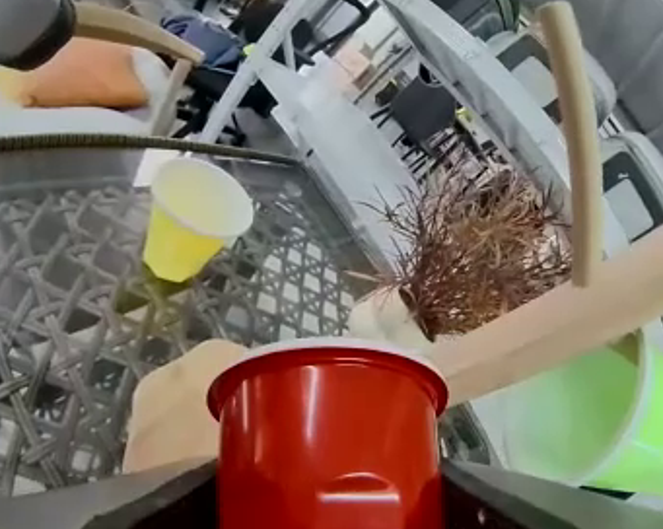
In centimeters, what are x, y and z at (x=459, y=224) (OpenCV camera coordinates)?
(10.8, -3.6, 24.2)

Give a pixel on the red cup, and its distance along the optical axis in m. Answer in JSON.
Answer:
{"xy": [325, 524], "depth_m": 0.058}

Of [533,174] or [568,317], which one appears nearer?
[568,317]

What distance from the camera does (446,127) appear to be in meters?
1.752

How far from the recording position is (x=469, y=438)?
15.73 inches

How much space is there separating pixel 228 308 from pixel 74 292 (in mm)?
128

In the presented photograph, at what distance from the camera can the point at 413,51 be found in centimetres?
107.4

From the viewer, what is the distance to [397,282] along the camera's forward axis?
0.309m

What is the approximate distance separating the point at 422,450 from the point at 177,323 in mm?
207

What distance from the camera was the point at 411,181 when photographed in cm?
110.9

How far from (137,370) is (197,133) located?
58.63 inches

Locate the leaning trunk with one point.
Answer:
[630,308]

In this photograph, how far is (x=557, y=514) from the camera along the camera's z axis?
44 millimetres

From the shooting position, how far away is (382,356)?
0.085 metres

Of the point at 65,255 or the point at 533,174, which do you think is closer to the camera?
the point at 65,255

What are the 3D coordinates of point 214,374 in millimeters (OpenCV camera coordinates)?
(-84, 76, 191)

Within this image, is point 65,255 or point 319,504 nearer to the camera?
point 319,504

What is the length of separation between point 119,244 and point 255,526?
241 millimetres

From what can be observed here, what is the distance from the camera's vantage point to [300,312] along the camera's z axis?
1.060 feet
